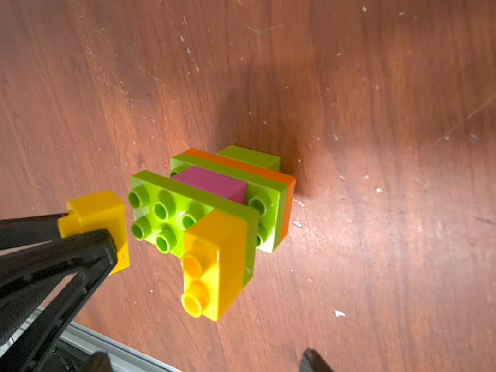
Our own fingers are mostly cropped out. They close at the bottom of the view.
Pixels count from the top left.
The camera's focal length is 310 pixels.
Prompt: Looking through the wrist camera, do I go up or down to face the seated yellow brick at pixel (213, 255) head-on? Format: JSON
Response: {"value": "up"}

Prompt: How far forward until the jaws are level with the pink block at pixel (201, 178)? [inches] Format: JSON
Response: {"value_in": 2.7}

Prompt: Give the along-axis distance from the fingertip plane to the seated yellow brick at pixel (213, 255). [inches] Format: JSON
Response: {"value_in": 0.8}

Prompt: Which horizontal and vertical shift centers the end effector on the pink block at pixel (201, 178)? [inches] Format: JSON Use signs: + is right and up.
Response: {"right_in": -0.1, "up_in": 1.2}

